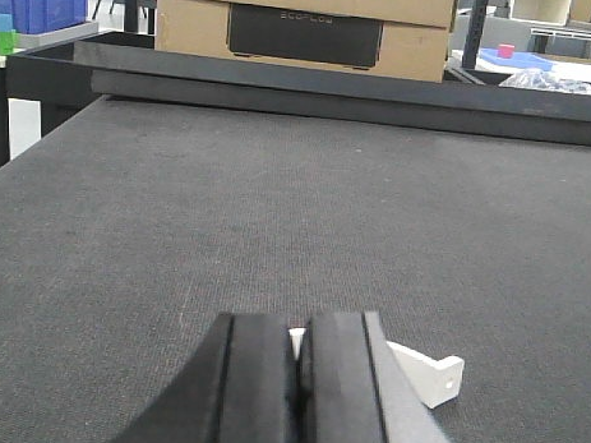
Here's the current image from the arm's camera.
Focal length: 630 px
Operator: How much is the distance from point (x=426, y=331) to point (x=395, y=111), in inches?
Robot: 23.2
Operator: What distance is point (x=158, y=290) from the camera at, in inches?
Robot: 17.9
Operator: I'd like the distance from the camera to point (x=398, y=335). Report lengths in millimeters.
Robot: 434
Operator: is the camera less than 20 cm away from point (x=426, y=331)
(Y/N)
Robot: N
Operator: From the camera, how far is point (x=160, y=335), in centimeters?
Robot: 40.5
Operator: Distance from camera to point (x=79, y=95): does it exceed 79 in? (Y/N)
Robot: N
